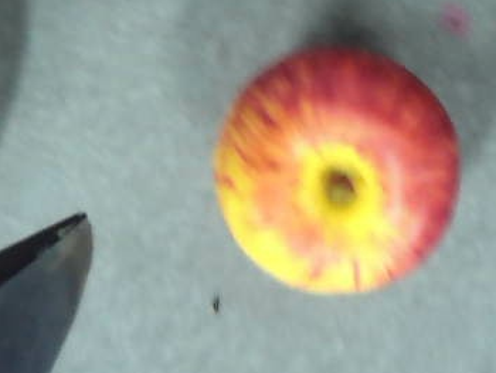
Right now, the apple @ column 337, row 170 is 4 cm from the gripper tips.
